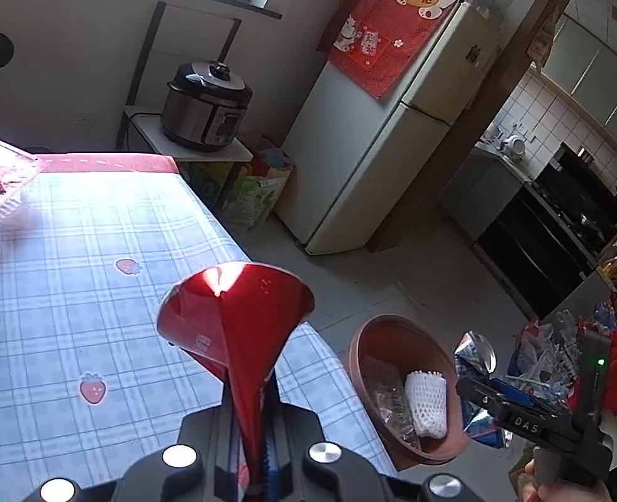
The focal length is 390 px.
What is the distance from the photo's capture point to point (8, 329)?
0.898 feet

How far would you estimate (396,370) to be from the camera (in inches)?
25.98

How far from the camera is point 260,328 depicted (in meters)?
0.096

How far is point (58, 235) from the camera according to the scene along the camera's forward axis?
1.247ft

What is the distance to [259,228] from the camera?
1.841 metres

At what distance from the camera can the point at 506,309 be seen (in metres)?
2.755

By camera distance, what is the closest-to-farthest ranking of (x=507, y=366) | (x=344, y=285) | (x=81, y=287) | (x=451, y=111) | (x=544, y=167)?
(x=81, y=287), (x=451, y=111), (x=344, y=285), (x=507, y=366), (x=544, y=167)

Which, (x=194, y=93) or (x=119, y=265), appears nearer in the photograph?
(x=119, y=265)

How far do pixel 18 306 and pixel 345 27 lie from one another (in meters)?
1.639

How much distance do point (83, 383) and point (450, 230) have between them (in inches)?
127.94

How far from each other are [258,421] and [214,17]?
1.531 meters

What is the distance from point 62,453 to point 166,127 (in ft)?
3.820

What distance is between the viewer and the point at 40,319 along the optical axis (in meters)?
0.301

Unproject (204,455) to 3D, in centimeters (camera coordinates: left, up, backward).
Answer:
(2.1, -4.3, -7.2)

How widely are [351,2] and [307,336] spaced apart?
1575mm

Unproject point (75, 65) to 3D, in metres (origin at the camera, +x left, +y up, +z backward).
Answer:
(0.754, 0.660, -1.035)

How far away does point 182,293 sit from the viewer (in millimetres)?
103

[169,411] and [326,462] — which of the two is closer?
[326,462]

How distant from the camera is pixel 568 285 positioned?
2.631m

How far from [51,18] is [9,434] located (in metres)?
1.214

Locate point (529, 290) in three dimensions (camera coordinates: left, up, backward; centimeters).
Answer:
(-188.1, -28.4, -287.9)

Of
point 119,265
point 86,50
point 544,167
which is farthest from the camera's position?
point 544,167

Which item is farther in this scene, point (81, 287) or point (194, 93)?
point (194, 93)
